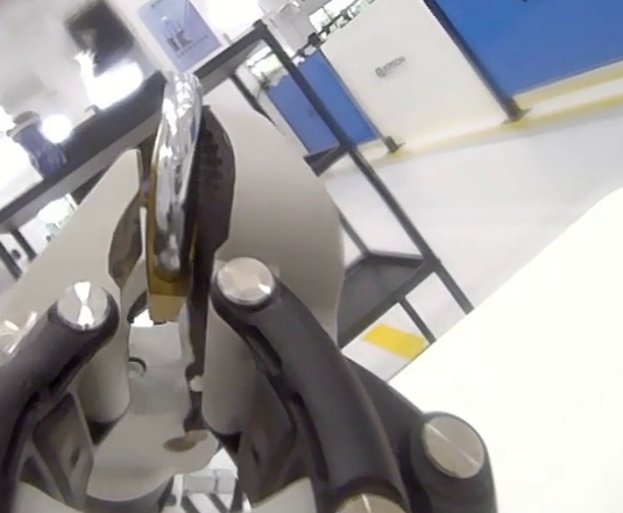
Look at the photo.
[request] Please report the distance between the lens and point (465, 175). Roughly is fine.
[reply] around 11 feet
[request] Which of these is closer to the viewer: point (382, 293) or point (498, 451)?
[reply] point (498, 451)
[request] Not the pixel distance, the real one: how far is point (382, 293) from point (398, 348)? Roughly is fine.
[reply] around 3 feet
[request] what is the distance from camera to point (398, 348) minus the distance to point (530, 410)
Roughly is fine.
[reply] around 6 feet
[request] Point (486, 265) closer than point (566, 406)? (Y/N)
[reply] N
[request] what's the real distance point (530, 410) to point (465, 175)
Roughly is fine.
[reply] around 9 feet
